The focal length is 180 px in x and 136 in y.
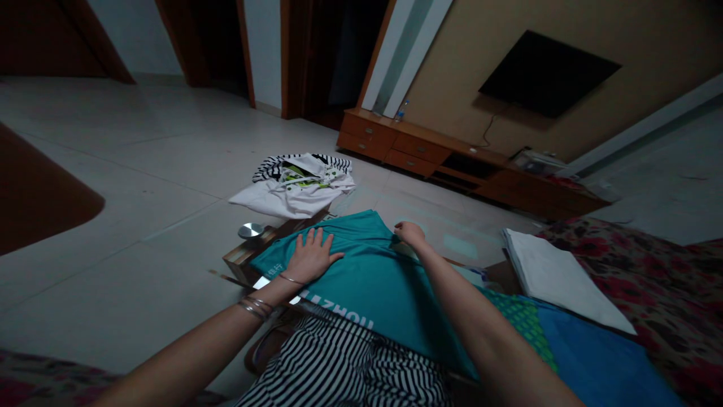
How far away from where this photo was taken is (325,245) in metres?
0.41

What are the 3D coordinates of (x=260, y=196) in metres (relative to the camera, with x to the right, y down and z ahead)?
(-0.288, -0.048, 0.489)

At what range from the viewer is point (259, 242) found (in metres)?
0.48

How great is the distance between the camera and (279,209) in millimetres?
468

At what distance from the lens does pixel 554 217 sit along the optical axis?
1907 mm

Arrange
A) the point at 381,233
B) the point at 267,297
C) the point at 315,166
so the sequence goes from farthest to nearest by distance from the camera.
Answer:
1. the point at 315,166
2. the point at 381,233
3. the point at 267,297

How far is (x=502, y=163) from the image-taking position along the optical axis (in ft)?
5.40

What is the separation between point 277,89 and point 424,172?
1.95 m

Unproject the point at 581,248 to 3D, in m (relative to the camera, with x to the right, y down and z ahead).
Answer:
(1.105, 0.261, 0.891)

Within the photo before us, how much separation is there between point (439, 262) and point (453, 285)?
0.172ft

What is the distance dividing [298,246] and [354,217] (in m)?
0.19

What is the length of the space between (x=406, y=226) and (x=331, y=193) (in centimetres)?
26.3

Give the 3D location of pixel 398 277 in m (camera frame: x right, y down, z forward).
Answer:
(0.081, 0.213, 0.417)

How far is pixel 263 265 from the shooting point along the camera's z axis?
0.34m

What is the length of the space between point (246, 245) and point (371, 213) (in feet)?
1.18

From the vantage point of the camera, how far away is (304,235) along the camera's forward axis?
0.43 metres

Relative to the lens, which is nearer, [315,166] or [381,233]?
[381,233]

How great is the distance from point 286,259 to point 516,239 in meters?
0.80

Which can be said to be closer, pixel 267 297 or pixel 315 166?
pixel 267 297

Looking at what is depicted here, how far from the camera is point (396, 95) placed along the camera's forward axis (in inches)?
64.16

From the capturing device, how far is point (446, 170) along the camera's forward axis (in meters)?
1.73

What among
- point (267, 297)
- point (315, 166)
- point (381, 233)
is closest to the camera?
point (267, 297)
